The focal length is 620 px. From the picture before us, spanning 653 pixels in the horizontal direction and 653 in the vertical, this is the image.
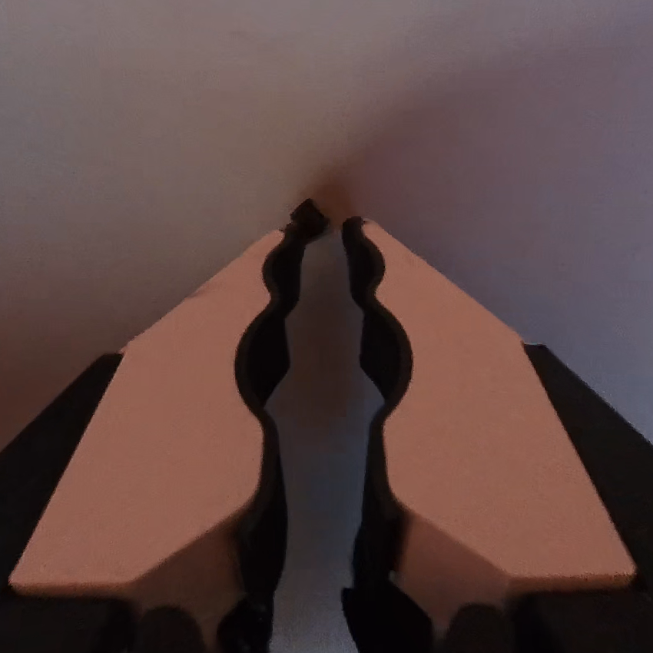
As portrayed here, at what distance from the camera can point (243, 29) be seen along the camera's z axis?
156 millimetres

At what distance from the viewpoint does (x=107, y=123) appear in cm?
15.3

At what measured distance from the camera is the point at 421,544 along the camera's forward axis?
0.07 metres

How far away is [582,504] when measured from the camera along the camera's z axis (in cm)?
7.3

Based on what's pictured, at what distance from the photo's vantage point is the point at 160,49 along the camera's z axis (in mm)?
154

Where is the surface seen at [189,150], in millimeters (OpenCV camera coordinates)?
(-34, -45, 154)

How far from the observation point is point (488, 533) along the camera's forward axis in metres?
0.07

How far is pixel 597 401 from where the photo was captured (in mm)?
86

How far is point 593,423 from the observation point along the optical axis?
8.3 centimetres

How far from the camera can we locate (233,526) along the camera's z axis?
71 mm
